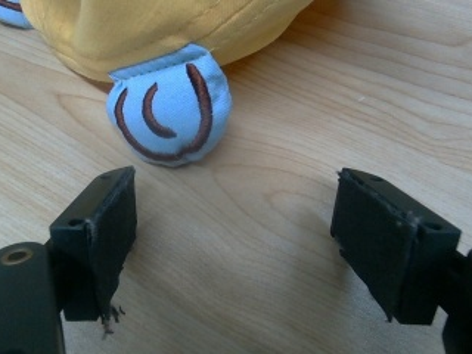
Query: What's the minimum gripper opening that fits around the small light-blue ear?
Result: ~40 millimeters
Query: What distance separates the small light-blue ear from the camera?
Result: ~99 millimeters
